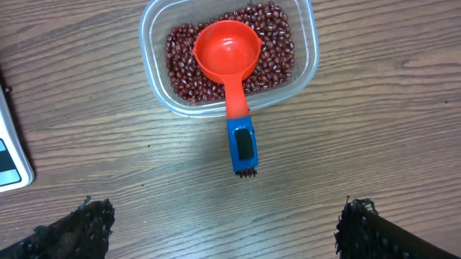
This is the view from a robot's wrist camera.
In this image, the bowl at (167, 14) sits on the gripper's left.
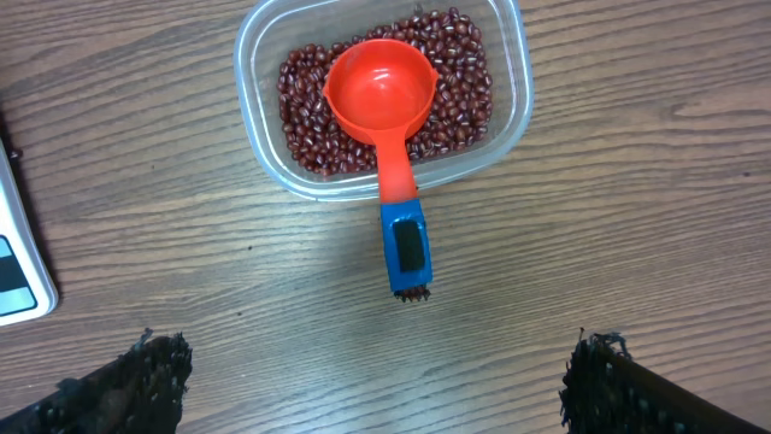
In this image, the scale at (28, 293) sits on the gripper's left.
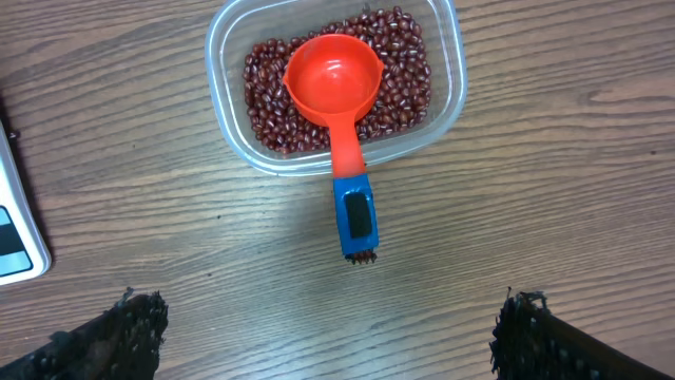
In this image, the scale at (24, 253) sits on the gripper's left.
